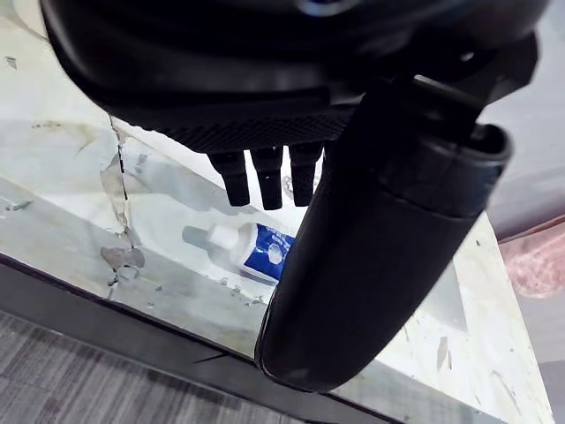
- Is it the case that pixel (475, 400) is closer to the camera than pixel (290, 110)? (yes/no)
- No.
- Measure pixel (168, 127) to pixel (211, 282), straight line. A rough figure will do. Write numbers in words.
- Seventeen centimetres.
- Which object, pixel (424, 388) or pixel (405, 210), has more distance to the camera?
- Pixel (424, 388).
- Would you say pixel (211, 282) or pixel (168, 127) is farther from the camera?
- Pixel (211, 282).
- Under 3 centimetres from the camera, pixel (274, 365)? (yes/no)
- No.
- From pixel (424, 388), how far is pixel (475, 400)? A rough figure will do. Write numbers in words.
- Ten centimetres.
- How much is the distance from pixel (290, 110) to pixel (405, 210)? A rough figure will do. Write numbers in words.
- Four centimetres.
